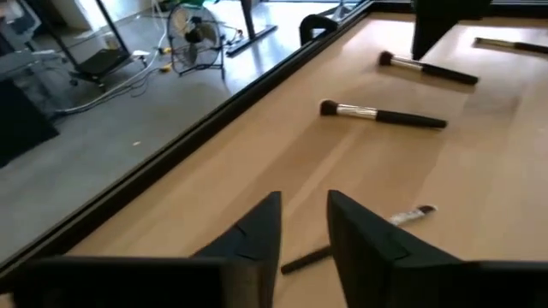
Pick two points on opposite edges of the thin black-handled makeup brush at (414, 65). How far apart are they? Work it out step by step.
Actual size ≈ 13.6 cm
Edges: (378, 57), (478, 79)
Apparent size = √((478 - 378)² + (79 - 57)²) = 102 px
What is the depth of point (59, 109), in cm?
243.0
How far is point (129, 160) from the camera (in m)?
1.789
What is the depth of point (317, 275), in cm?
20.4
